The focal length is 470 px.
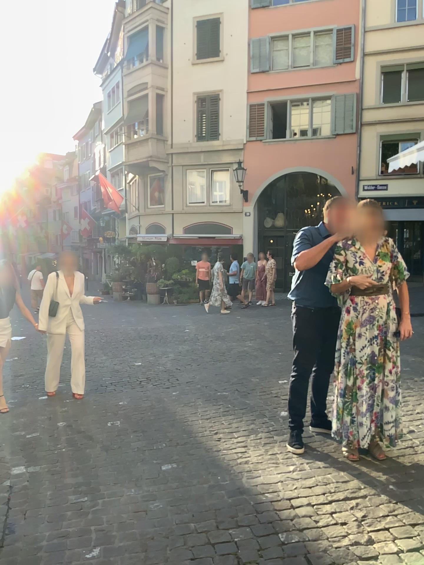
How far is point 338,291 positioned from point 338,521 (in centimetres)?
145

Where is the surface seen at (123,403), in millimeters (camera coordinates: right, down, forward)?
(-874, 1276, 4688)

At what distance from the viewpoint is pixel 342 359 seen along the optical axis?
324 centimetres

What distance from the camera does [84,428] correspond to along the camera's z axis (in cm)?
403

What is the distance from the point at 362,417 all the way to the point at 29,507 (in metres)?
2.18

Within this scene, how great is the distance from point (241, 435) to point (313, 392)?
2.19ft

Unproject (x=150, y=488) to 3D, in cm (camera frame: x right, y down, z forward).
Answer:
(-38, 131, 290)

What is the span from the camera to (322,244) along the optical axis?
326 cm

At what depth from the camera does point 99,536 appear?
7.81ft

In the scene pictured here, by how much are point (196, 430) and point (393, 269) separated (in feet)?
6.60

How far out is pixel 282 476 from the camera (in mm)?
2984

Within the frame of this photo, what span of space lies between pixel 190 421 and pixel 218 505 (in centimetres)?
145

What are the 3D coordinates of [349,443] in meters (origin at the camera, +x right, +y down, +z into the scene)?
(0.94, 1.15, 3.21)

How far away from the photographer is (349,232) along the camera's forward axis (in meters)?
3.27

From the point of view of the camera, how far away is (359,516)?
2.49 metres

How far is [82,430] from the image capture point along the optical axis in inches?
157

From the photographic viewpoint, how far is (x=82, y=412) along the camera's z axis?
4477 mm
